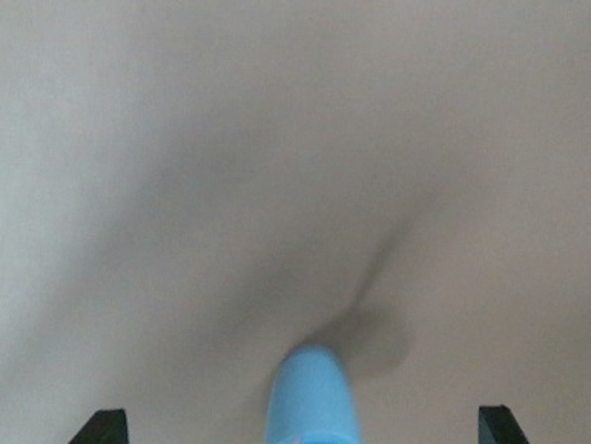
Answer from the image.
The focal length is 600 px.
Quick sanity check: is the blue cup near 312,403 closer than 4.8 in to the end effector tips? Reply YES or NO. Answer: NO
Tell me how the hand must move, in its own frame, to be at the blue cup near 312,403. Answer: left 0.4 in / down 5.0 in / forward 10.7 in
